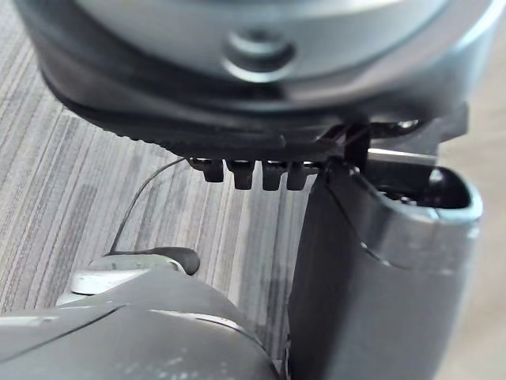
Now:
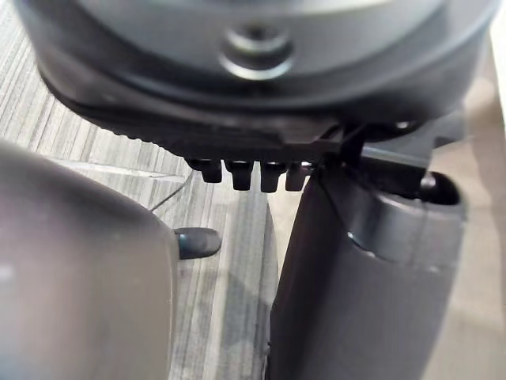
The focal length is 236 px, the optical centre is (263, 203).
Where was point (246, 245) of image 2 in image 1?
[267, 216]
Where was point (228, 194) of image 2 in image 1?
hidden
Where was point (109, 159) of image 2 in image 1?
hidden
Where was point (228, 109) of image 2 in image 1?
on the gripper
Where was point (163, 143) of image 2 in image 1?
on the gripper
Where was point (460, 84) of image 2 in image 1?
on the gripper
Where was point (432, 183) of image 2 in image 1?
on the gripper
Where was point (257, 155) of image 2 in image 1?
on the gripper
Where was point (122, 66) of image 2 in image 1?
on the gripper
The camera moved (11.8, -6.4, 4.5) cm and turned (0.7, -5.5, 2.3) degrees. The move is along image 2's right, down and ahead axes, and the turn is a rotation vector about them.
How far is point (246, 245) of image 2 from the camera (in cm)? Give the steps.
Same point in image 1: (267, 216)
Lens distortion: small
Without the rotation = (267, 216) rotated by (-0.7, 5.5, -2.3) degrees = (290, 218)
Shift in x = 290 - 246 = 44 px
Pixels from centre = 290 - 263 = 27 px
Depth = (focal length · move right - pixels from centre · move ahead) / shift = (236 · 11.8 - 27 · 4.5) / 44 = (2784.8 - 121.5) / 44 = 2663.3 / 44 = 60.5 cm
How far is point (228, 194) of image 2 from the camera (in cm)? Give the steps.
Same point in image 1: hidden, so can't triangulate
Depth ≈ 60.7 cm
